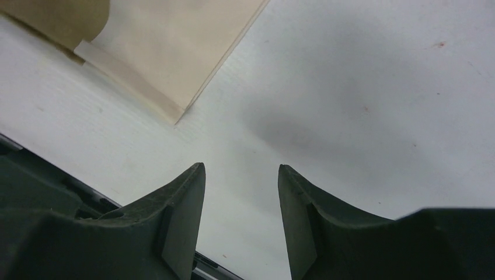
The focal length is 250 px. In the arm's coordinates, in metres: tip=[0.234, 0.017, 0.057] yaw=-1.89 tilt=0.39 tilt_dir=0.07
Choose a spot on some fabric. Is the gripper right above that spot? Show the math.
Fabric: at (159, 43)
Going straight down, the gripper lands at: (251, 131)
Error right in the picture: about -0.063 m
Error up in the picture: about 0.062 m
Picture right, in the arm's axes = (cos(yaw), sin(yaw)) = (cos(-1.89), sin(-1.89)) = (-0.314, -0.949)
Picture up, in the arm's axes = (-sin(yaw), cos(yaw)) = (0.949, -0.314)
Move = error right * picture right + error up * picture up = -0.063 * (-0.314, -0.949) + 0.062 * (0.949, -0.314) = (0.079, 0.040) m
Goal = tip + move = (0.234, 0.017) + (0.079, 0.040) = (0.313, 0.057) m
Distance to move = sqrt(0.079^2 + 0.040^2) = 0.089 m
Lined up (within 0.02 m)? 0.089 >= 0.02, so no
